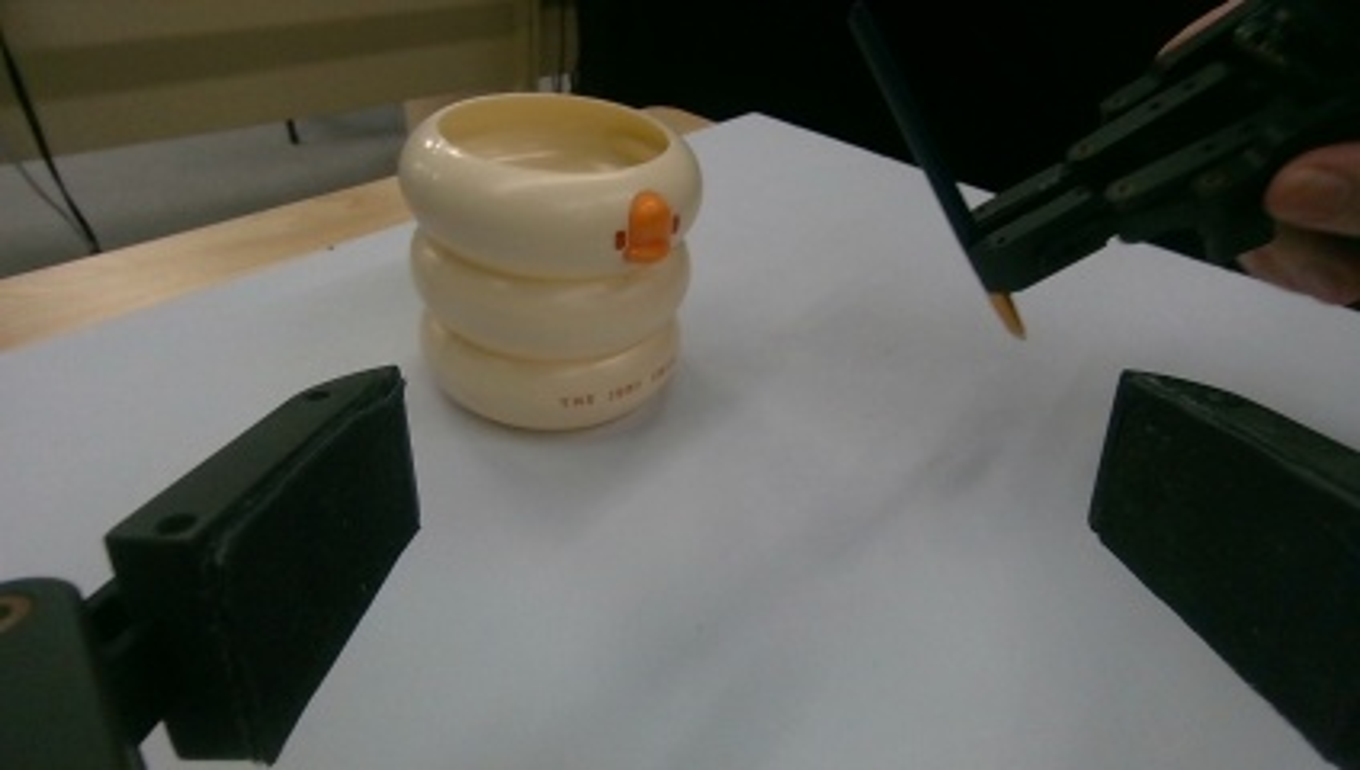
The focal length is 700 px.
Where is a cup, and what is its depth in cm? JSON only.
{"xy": [546, 255], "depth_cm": 21.4}
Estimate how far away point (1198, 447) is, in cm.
7.9
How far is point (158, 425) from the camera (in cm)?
24.5
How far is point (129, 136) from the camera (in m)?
1.225
